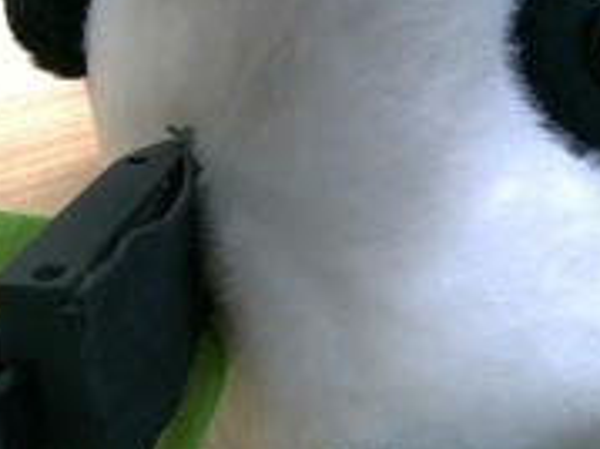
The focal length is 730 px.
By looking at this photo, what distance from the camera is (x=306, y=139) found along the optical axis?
91mm

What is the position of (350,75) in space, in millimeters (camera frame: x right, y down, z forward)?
(6, -18, 87)

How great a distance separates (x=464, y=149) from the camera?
3.25 inches

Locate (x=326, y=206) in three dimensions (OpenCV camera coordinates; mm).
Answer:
(4, -2, 90)

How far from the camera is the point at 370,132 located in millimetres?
86

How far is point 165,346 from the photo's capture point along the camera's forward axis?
85mm

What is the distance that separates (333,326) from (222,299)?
1.4 centimetres

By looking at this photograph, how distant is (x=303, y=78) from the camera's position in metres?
0.091

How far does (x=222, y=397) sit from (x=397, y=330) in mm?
26

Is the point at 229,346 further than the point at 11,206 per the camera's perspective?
No

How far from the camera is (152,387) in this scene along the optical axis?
8.2 cm

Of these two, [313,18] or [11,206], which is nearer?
[313,18]

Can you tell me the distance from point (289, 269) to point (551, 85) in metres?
0.040

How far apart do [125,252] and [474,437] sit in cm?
4.5

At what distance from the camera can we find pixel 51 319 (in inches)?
2.69

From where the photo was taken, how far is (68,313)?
0.067 meters

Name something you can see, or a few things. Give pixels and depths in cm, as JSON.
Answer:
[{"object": "toy panda", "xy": [494, 185], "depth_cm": 8.2}]
